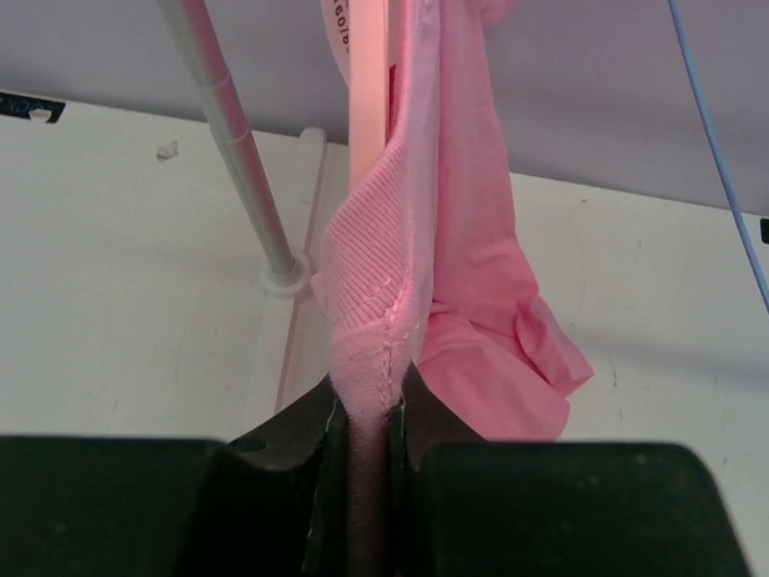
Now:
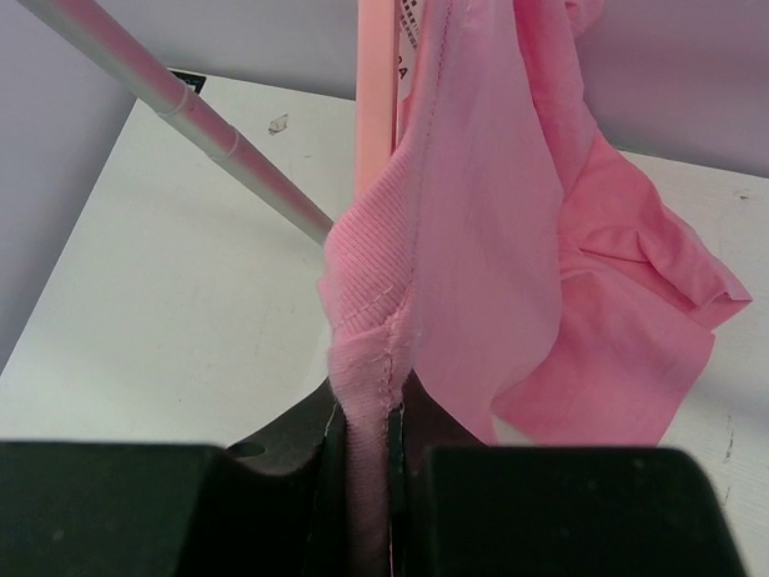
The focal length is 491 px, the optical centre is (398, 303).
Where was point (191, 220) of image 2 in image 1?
[66, 251]
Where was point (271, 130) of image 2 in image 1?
[160, 156]
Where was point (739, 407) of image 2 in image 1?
[615, 348]
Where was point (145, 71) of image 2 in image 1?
[213, 38]
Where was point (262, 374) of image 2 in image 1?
[188, 401]
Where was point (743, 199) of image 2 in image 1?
[584, 201]
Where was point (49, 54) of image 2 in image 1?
out of view
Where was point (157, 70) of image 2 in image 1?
[219, 40]
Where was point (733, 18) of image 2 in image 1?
[579, 68]
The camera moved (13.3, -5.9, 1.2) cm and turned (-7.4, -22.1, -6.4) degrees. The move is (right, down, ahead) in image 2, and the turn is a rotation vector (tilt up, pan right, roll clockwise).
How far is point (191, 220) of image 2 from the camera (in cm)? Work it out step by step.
Same point in image 1: (66, 251)
Lens distortion: small
With the camera's turn undone = (66, 251) rotated by (7.4, 22.1, 6.4) degrees = (299, 176)
Parallax in x = 299 - 191 = 108 px
Pixels from centre = 299 - 398 = -99 px
Depth = (focal length × move right - pixels from centre × move ahead) / parallax = (491 × 13.3 - (-99) × 1.2) / 108 = (6530.3 - (-118.8)) / 108 = 6649.1 / 108 = 61.6 cm
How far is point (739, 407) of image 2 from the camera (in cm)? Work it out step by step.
Same point in image 1: (615, 348)
Lens distortion: small
With the camera's turn undone = (615, 348) rotated by (7.4, 22.1, 6.4) degrees = (896, 332)
Parallax in x = 896 - 739 = 157 px
Pixels from centre = 896 - 398 = 498 px
Depth = (focal length × move right - pixels from centre × move ahead) / parallax = (491 × 13.3 - 498 × 1.2) / 157 = (6530.3 - 597.6) / 157 = 5932.7 / 157 = 37.8 cm
